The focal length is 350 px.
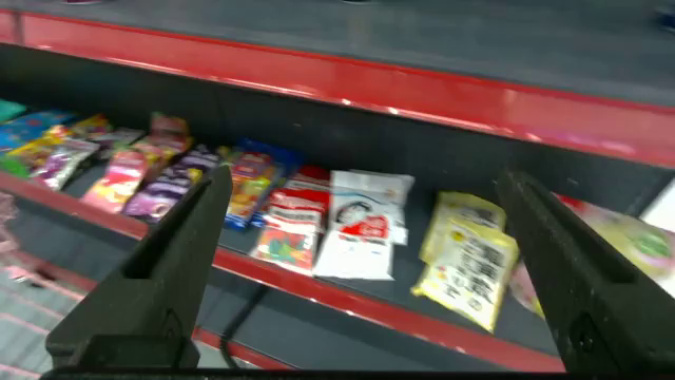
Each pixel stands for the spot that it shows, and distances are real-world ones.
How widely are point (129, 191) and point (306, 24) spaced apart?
0.61 metres

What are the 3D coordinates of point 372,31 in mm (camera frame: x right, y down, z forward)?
(35, -162, 351)

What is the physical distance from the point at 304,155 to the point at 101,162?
0.51m

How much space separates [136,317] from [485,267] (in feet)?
2.04

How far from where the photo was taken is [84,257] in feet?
3.77

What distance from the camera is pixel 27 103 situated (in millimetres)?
1109

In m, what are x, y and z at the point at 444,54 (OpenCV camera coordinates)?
(0.093, -0.119, 0.302)

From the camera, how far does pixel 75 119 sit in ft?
3.30

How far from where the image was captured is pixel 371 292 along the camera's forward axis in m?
0.59

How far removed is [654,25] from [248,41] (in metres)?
0.41

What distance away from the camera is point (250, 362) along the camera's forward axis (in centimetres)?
95.2

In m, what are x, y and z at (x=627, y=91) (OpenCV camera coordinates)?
(0.211, -0.073, 0.253)

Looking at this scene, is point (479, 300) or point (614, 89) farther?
point (479, 300)

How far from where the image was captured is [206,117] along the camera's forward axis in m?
0.87

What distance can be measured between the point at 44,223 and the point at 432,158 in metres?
1.37

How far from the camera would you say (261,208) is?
72.3cm

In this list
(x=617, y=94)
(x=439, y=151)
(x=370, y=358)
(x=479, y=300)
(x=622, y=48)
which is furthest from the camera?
(x=370, y=358)

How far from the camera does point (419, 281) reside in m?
0.61

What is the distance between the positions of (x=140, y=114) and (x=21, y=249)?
707 millimetres

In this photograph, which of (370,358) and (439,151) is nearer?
(439,151)

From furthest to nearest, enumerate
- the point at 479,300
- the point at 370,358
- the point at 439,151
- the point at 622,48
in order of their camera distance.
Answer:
the point at 370,358 → the point at 439,151 → the point at 479,300 → the point at 622,48

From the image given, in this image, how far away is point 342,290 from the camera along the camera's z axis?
23.75 inches

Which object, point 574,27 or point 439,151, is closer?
point 574,27
